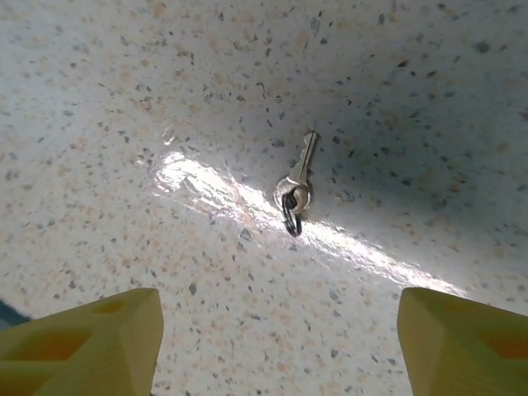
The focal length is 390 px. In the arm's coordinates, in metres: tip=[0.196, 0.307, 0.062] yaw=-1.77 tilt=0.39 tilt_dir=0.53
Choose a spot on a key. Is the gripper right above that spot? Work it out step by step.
Key: pixel (297, 187)
Spot straight below the gripper: (316, 235)
Gap right in the picture ~ -0.007 m
Gap up in the picture ~ 0.018 m
Picture right, in the arm's axes = (cos(yaw), sin(yaw)) = (cos(-1.77), sin(-1.77)) = (-0.198, -0.980)
Picture up, in the arm's axes = (-sin(yaw), cos(yaw)) = (0.980, -0.198)
Move = gap right * picture right + gap up * picture up = -0.007 * (-0.198, -0.980) + 0.018 * (0.980, -0.198) = (0.019, 0.003) m
New position = tip + move = (0.196, 0.307) + (0.019, 0.003) = (0.215, 0.310) m
Distance to move = sqrt(0.019**2 + 0.003**2) = 0.019 m
Lined up (within 0.02 m)? 0.019 < 0.02, so yes
